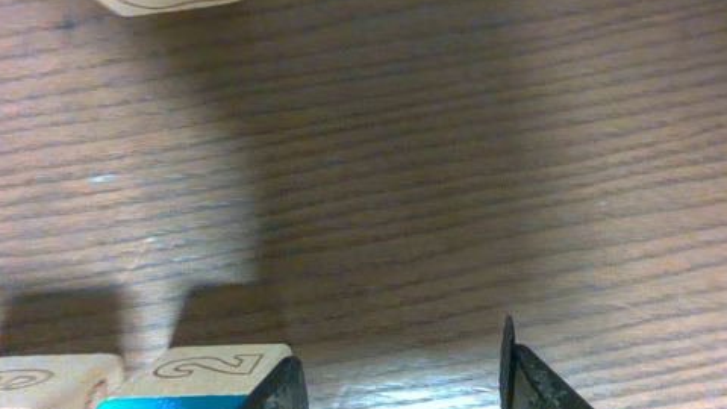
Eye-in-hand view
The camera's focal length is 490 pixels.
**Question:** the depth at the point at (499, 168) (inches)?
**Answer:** 5

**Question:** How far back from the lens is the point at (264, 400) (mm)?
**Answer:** 73

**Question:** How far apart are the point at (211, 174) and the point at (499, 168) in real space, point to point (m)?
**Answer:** 0.07

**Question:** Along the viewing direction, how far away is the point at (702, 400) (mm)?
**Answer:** 114

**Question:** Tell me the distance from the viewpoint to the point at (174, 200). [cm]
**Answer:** 12

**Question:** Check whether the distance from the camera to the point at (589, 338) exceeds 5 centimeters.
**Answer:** yes

